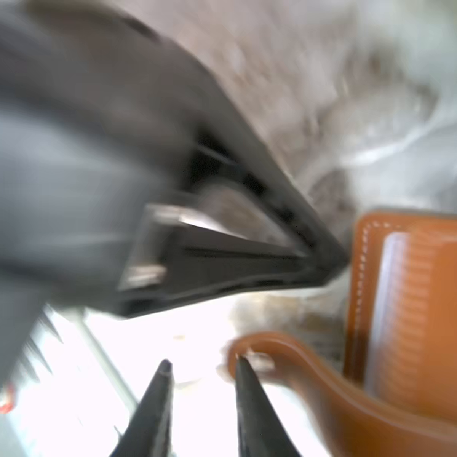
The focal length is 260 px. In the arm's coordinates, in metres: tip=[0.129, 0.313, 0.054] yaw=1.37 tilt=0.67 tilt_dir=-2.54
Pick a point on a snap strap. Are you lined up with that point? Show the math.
Snap strap: pixel (279, 356)
Spot straight below the gripper: (236, 336)
Error right in the image ≈ 0.024 m
Error up in the image ≈ 0.003 m
Image right, in the arm's axes = (cos(yaw), sin(yaw)) = (cos(1.37), sin(1.37)) = (0.199, 0.980)
Image up, in the arm's axes = (-sin(yaw), cos(yaw)) = (-0.980, 0.199)
Move = error right × image right + error up × image up = 0.024 × (0.199, 0.980) + 0.003 × (-0.980, 0.199) = (0.002, 0.024) m
Target = tip + move = (0.129, 0.313) + (0.002, 0.024) = (0.131, 0.337) m
Distance to move = √(0.002² + 0.024²) = 0.024 m
Lined up (within 0.02 m)? 0.024 ≥ 0.02, so no
